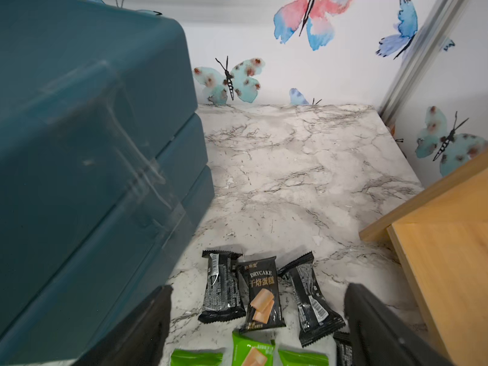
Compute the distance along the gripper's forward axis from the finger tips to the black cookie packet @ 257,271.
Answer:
Still 115 millimetres.
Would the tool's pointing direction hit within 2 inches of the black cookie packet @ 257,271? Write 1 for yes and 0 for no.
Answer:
0
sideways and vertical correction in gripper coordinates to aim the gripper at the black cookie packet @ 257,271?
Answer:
It's 3 millimetres to the right and 114 millimetres down in the gripper's frame.
